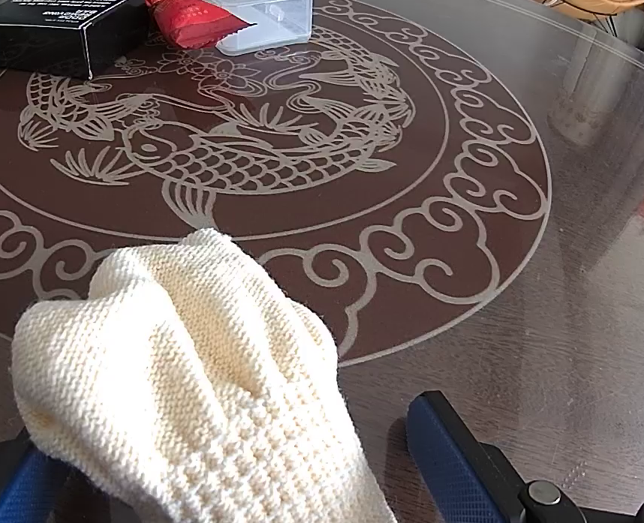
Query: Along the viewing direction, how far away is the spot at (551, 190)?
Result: 8.3 in
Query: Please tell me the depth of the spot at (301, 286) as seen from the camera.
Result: 6.1 in
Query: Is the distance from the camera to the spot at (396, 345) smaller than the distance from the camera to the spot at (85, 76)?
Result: yes
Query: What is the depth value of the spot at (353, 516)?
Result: 3.1 in
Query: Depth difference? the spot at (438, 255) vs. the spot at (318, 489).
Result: 3.7 in
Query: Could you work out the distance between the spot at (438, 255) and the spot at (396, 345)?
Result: 1.7 in
